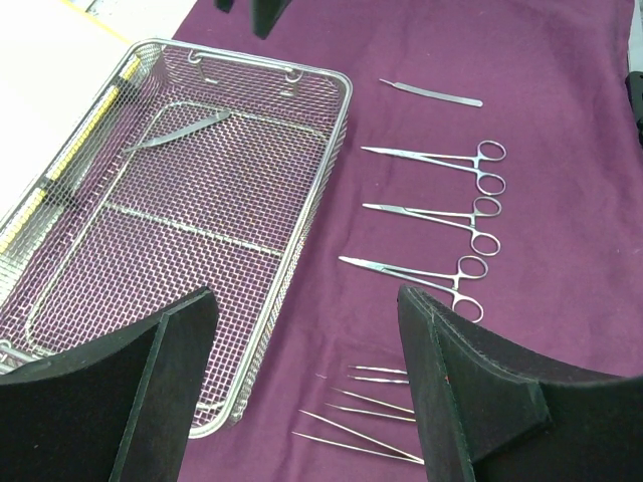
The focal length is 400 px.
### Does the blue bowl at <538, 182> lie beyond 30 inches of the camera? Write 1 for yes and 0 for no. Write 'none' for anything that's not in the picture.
none

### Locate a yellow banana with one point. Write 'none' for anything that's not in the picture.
none

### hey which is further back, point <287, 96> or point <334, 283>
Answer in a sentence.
That would be point <287, 96>.

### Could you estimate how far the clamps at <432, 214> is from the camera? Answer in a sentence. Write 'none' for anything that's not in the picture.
It's about 15.8 inches away.

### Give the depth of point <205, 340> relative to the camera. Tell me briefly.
Roughly 5.3 inches.

